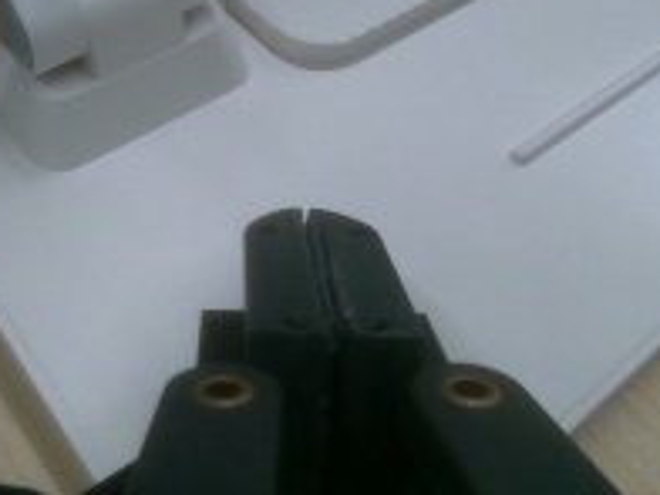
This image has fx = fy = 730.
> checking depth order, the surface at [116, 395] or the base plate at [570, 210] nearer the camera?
The surface at [116, 395].
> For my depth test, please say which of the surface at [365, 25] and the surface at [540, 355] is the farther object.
The surface at [365, 25].
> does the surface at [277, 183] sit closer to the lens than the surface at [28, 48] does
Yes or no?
No.
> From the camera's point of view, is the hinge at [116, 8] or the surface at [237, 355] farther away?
The hinge at [116, 8].
